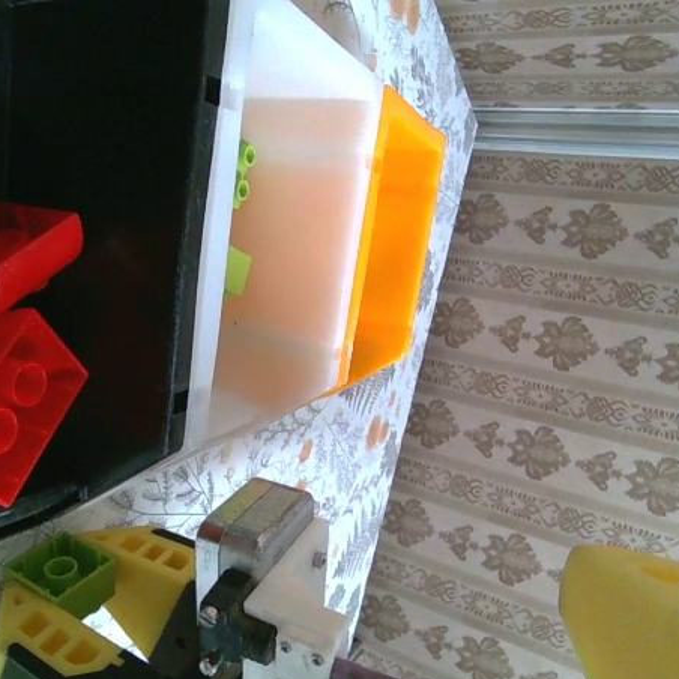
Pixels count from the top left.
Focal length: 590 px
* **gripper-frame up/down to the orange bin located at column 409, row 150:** Up by 3.3 centimetres.
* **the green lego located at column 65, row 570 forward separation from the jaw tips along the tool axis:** 11.1 centimetres.
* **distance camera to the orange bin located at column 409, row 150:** 35.2 centimetres.
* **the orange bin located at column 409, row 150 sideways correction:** Right by 8.6 centimetres.
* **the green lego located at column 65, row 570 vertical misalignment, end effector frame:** Down by 11.3 centimetres.
